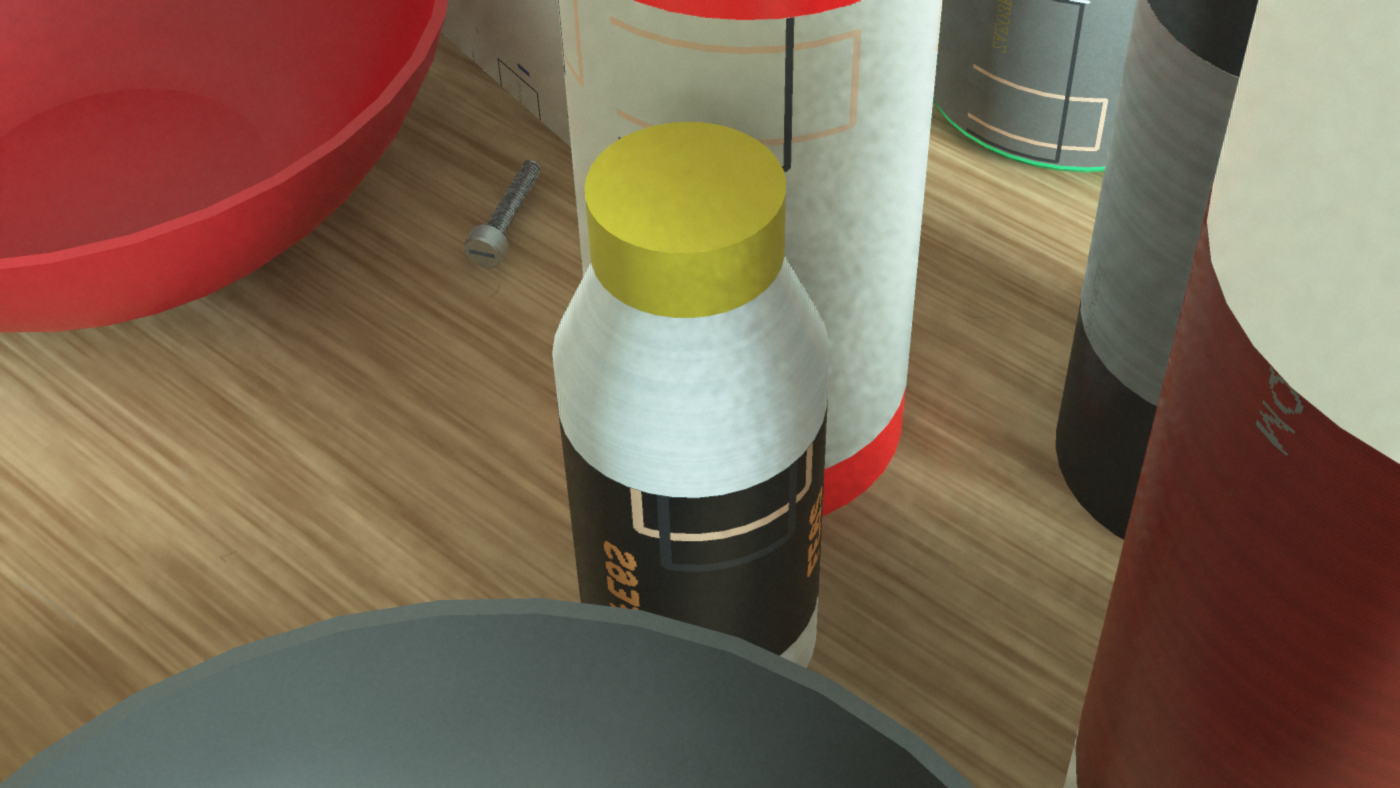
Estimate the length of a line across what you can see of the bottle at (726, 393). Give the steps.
Physical size ≈ 4.3 cm
Edges: (556, 385), (827, 398)
Apparent size = √((827 − 556)² + (398 − 385)²) = 271 px
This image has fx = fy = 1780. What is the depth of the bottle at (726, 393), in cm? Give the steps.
Depth = focal length × physical size / apparent size = 1780 × 4.3 / 271 = 28.2 cm
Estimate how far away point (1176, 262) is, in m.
0.306
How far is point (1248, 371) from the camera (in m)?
0.189
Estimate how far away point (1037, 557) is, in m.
0.357
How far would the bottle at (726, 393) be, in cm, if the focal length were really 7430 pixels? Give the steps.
Depth = focal length × physical size / apparent size = 7430 × 4.3 / 271 = 117.9 cm
